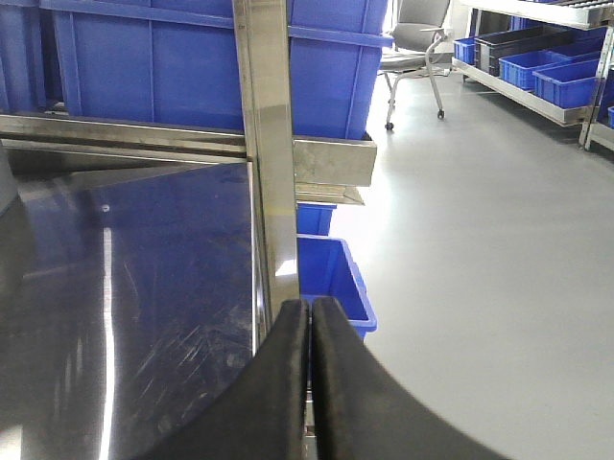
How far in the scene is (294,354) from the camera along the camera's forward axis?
8.9 centimetres

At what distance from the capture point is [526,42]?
3.548 m

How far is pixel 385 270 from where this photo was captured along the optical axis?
1.763m

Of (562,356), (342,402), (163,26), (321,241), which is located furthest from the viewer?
(562,356)

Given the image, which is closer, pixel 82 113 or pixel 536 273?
pixel 82 113

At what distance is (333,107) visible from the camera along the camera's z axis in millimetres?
723

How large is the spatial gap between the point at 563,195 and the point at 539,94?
1.077 m

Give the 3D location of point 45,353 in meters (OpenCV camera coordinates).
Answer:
(-0.177, 0.095, 0.330)

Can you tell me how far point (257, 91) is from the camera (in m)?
0.601

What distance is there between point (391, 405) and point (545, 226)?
2.206m

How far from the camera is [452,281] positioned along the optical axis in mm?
1694

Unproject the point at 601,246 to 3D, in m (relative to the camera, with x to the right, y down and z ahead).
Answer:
(1.175, 0.123, 1.876)

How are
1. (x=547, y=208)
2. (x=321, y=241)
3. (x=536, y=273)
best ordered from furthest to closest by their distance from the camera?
(x=547, y=208) → (x=536, y=273) → (x=321, y=241)

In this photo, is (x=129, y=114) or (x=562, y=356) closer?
(x=129, y=114)

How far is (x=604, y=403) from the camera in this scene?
1206 millimetres

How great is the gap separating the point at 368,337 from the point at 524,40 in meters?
3.051

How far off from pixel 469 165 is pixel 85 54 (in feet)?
7.777

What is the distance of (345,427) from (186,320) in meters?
0.311

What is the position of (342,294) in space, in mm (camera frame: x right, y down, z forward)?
(98, 199, 1183)

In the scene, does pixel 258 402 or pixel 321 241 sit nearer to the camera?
pixel 258 402

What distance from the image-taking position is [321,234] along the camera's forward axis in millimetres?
1401

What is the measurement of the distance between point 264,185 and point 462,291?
1.185 meters

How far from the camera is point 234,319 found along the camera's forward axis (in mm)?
358
